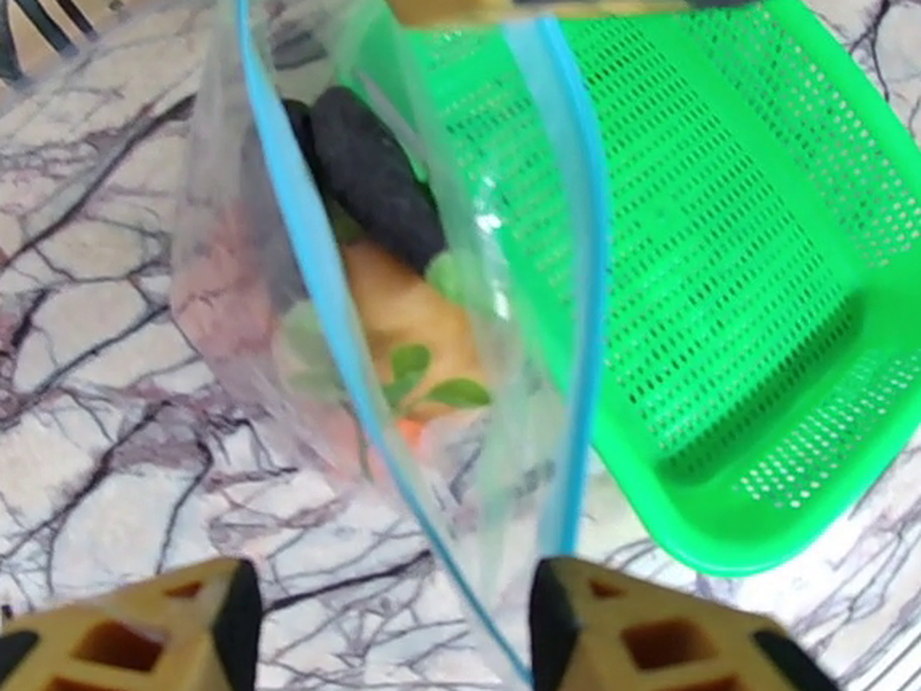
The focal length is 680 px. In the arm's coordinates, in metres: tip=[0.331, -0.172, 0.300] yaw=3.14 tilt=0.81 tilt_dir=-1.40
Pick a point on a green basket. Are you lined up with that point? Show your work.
Green basket: pixel (777, 267)
Spot straight below the gripper: (500, 506)
Gap right in the picture ≈ 0.188 m
Gap up in the picture ≈ 0.136 m
Picture right, in the arm's axes = (cos(yaw), sin(yaw)) = (cos(3.14), sin(3.14)) = (-1.000, 0.002)
Picture up, in the arm's axes = (-sin(yaw), cos(yaw)) = (-0.002, -1.000)
Move = gap right × picture right + gap up × picture up = 0.188 × (-1.000, 0.002) + 0.136 × (-0.002, -1.000) = (-0.188, -0.136) m
New position = tip + move = (0.331, -0.172) + (-0.188, -0.136) = (0.143, -0.308) m
Length of the move = √((-0.188)² + (-0.136)²) = 0.232 m
Lined up (within 0.02 m)? 0.232 ≥ 0.02, so no
